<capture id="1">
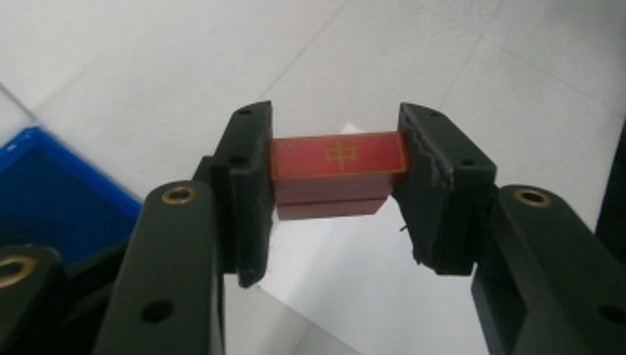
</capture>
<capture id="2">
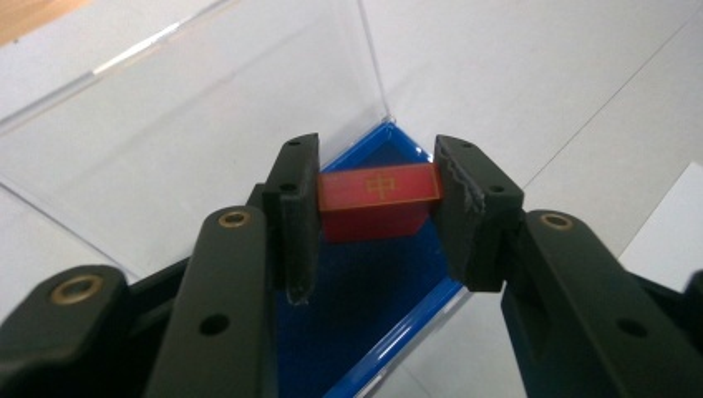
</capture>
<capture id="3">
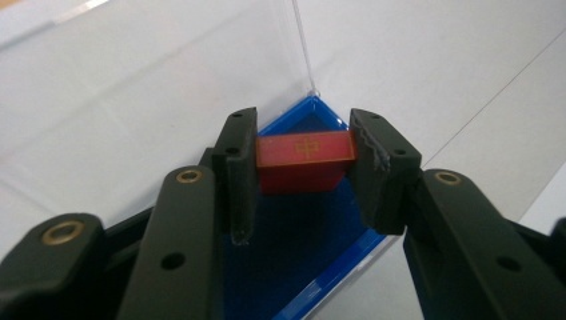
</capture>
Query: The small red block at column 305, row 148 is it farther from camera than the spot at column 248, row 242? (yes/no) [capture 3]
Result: No.
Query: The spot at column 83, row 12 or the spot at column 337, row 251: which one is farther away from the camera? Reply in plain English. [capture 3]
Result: Comparing the spot at column 337, row 251 and the spot at column 83, row 12, the more distant object is the spot at column 83, row 12.
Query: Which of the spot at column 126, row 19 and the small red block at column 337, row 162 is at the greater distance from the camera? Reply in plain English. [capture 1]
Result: In terms of distance to the camera, between the spot at column 126, row 19 and the small red block at column 337, row 162 the larger belongs to the spot at column 126, row 19.
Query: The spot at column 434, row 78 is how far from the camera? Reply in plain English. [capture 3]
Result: From the look of it, the spot at column 434, row 78 is 19.1 centimeters from the camera.
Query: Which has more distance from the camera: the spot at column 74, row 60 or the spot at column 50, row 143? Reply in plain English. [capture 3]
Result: In terms of distance to the camera, between the spot at column 50, row 143 and the spot at column 74, row 60 the larger belongs to the spot at column 74, row 60.
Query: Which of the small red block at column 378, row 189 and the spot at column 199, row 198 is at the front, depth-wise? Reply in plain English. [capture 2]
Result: For the small red block at column 378, row 189 versus the spot at column 199, row 198, closer to the camera is the small red block at column 378, row 189.
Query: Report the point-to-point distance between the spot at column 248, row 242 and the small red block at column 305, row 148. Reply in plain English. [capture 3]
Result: The spot at column 248, row 242 and the small red block at column 305, row 148 are 5.8 centimeters apart.
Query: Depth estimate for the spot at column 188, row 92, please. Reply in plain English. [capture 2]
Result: The distance between the camera and the spot at column 188, row 92 comes out to 21.8 centimeters.
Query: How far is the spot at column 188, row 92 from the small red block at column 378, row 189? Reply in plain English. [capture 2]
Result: The 3D distance between the spot at column 188, row 92 and the small red block at column 378, row 189 comes to 16.8 centimeters.
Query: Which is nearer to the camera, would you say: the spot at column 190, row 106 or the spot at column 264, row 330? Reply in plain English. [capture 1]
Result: Looking at the spot at column 190, row 106 and the spot at column 264, row 330, what sits nearer the lens is the spot at column 264, row 330.
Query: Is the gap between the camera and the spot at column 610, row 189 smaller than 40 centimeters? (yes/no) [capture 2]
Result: Yes.
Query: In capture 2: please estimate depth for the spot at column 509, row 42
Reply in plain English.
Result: Seen from the camera, the spot at column 509, row 42 lies at a depth of 22.7 centimeters.
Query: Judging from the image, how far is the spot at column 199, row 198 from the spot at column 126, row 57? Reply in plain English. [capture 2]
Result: A string stretched from the spot at column 199, row 198 to the spot at column 126, row 57 would measure 12.2 centimeters.
